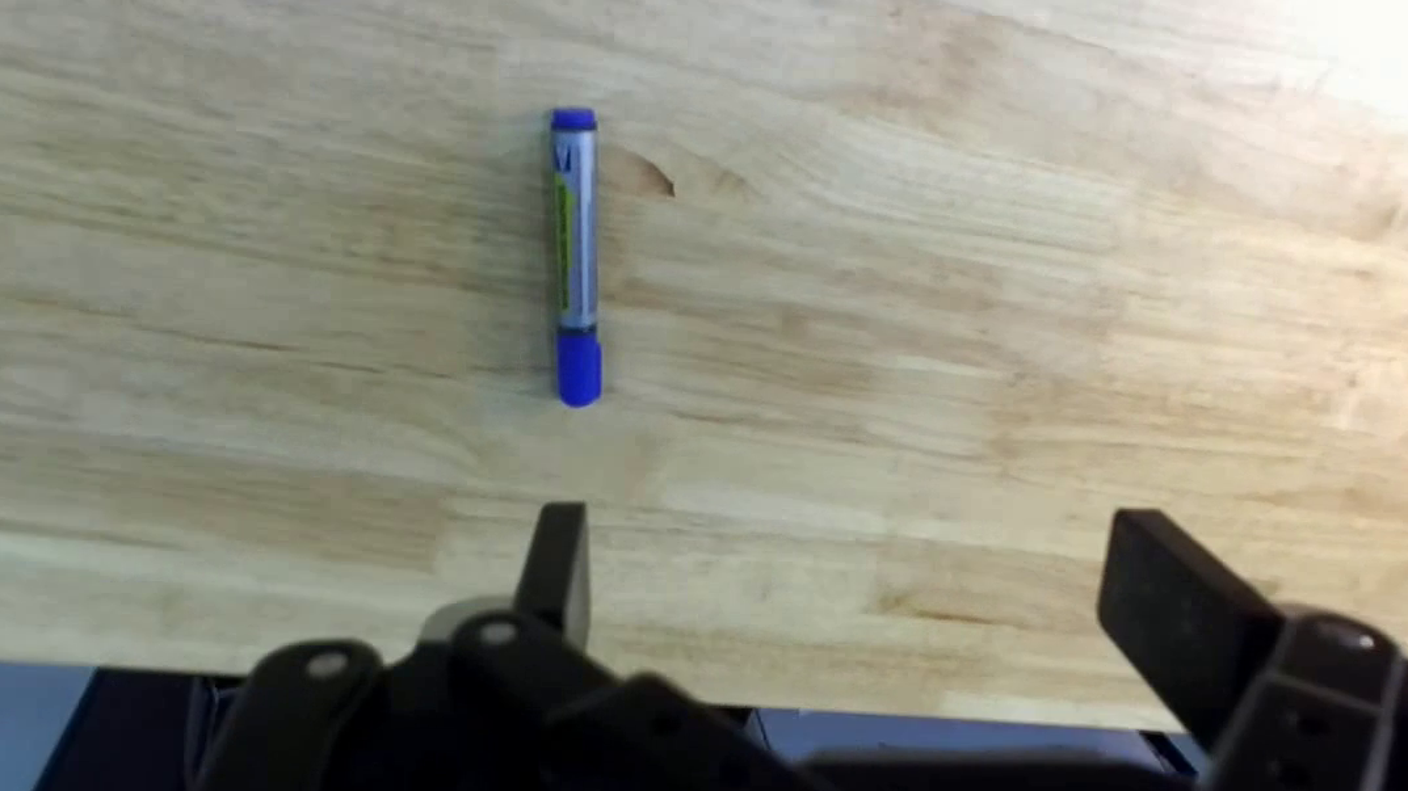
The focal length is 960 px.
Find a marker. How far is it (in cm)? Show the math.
Position in the image: (570, 118)
Endpoints: (573, 107), (579, 405)
Span in pixels = √((579 - 573)² + (405 - 107)²) = 298 px
Actual span ≈ 12.8 cm
Depth = focal length · actual span / span in pixels = 960 · 12.8 / 298 = 41.2 cm
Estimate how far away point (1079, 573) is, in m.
0.56
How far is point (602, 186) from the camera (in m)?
0.41
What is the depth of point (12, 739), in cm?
127.0
